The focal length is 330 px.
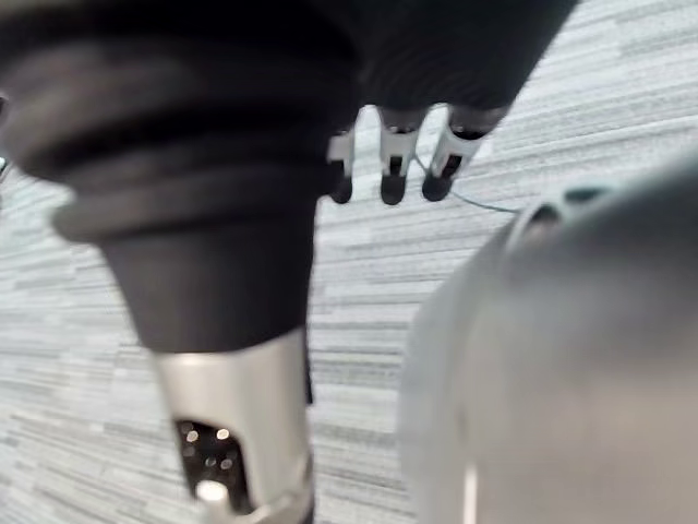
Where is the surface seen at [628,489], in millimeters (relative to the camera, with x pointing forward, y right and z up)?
(99, 90, -67)

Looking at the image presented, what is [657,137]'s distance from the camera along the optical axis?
493 mm

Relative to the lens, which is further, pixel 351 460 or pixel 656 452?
pixel 351 460

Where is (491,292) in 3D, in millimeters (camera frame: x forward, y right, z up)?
(133, 62, -7)

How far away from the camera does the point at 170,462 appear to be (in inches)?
33.26

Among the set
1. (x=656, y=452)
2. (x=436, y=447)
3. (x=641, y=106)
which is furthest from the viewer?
(x=641, y=106)

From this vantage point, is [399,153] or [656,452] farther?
[399,153]

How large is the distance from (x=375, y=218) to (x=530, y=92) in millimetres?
370

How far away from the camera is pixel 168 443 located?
86.2 cm

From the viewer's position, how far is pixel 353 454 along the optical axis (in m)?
0.634

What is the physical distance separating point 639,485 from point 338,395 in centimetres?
61.6

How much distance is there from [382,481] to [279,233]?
67.9 cm

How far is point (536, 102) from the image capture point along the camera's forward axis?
59.5 centimetres

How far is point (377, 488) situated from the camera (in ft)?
1.965

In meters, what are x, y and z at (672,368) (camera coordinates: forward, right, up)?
(0.098, 0.103, -0.029)

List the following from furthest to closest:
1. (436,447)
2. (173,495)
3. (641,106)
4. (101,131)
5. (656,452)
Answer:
(173,495)
(641,106)
(436,447)
(656,452)
(101,131)

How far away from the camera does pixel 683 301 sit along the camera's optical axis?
0.337 ft

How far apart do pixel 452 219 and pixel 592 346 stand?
55.5 cm

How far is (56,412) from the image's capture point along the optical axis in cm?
117.0

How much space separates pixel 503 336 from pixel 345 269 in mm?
630

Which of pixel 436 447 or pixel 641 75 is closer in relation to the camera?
pixel 436 447

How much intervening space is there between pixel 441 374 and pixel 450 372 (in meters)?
0.017

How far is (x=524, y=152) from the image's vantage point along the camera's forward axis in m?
0.586
